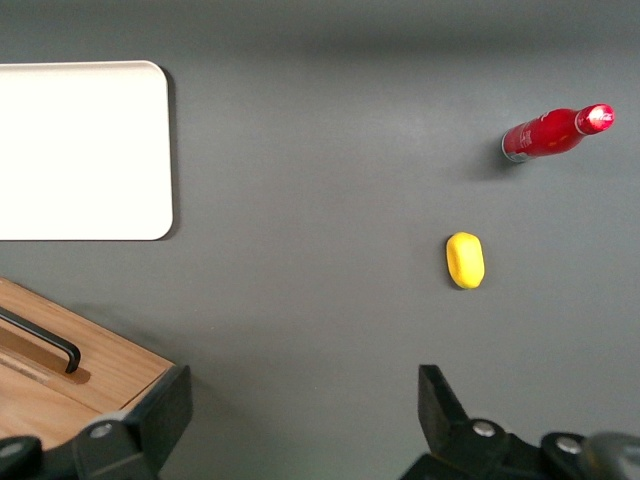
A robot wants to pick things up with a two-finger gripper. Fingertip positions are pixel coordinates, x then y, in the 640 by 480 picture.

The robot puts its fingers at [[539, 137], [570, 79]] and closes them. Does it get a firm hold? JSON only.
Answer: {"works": false, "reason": "misses"}

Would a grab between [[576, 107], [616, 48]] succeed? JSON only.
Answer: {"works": false, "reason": "finger_hits_object"}

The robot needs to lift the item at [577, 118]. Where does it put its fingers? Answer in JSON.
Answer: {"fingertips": [[569, 103], [582, 148]]}

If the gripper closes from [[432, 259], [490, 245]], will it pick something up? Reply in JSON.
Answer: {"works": true}

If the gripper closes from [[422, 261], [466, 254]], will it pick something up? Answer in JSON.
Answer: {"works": false, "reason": "finger_hits_object"}

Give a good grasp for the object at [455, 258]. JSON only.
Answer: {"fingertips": [[440, 262], [484, 255]]}

